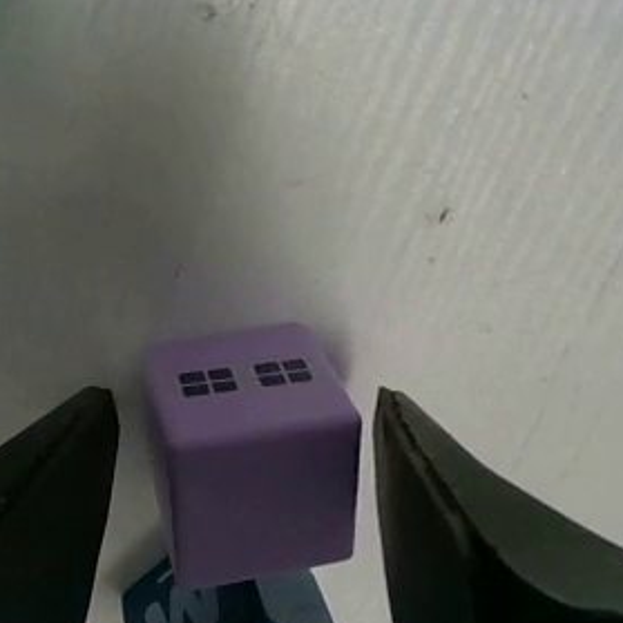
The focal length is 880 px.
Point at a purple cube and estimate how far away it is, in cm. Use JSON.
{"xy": [257, 420], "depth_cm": 13.0}
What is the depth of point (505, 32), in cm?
14.0
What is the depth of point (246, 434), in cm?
12.8
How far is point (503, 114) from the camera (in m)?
0.147
